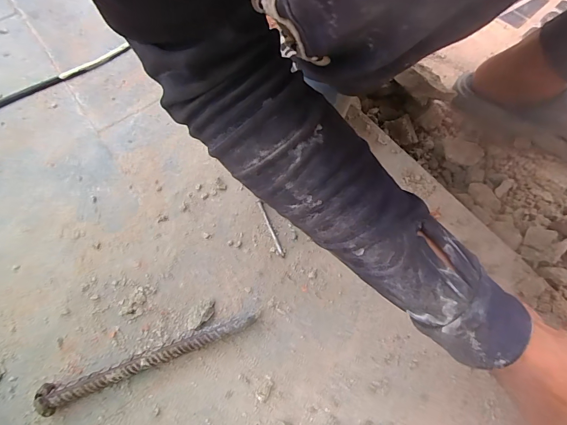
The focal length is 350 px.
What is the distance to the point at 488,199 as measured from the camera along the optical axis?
0.412 m

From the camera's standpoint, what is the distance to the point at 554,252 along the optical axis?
0.367 metres

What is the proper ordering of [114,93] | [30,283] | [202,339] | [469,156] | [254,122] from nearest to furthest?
[254,122]
[202,339]
[30,283]
[469,156]
[114,93]

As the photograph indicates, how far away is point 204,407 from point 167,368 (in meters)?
0.049

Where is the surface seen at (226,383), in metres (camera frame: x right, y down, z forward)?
(-0.053, 0.159, 0.323)

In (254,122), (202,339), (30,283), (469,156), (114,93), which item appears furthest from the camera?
(114,93)

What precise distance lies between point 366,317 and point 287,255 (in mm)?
103

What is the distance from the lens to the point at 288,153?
0.631 ft

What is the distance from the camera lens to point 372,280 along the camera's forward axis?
0.701 feet

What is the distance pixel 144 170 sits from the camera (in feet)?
1.397

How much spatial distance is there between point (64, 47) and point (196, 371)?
0.507m

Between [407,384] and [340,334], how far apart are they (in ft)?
0.241

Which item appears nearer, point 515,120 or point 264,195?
point 264,195

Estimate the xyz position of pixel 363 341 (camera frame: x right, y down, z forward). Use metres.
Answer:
(0.078, 0.125, 0.335)

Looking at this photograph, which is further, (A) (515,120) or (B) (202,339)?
(A) (515,120)

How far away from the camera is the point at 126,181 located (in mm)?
418

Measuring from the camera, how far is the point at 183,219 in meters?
0.396

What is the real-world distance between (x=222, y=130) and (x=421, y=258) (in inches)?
5.25

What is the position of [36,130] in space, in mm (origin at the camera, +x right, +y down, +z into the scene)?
(-323, -108, 462)

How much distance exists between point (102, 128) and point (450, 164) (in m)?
0.461

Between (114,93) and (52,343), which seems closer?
(52,343)

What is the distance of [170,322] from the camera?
347 millimetres

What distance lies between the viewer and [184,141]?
0.442m
